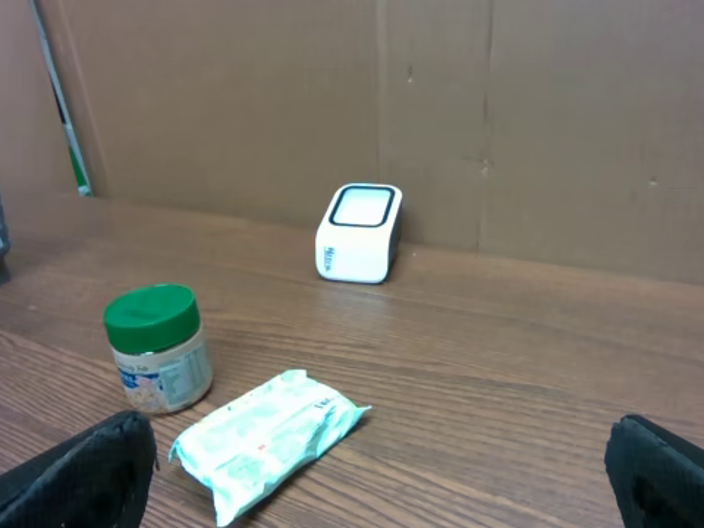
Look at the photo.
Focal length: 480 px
What is the distance between the camera and the spot at pixel (660, 436) (metres)? Tell me briefly. About 0.076 m.
Find the depth of the spot at pixel (261, 27). Report lengths in metres. Tell me briefly. Looks like 0.674 m.
Between the spot at pixel (21, 357) and the spot at pixel (660, 436), how far is it (metres)? Tell me briefly. Just about 0.546 m.
Ranking the spot at pixel (21, 357) and the spot at pixel (517, 214) by distance from the camera, which comes out farther? Tell me briefly. The spot at pixel (517, 214) is more distant.
What distance is the spot at pixel (408, 140) from the camera at (metres)? Tell me briefly. That's 0.633 m.
Report the depth value at the spot at pixel (160, 195). Report lengths in metres. Tell me briefly. It's 0.914 m away.
what depth is the spot at pixel (487, 461) at
Report lengths in metres. Tell me briefly. Somewhere near 0.322 m.
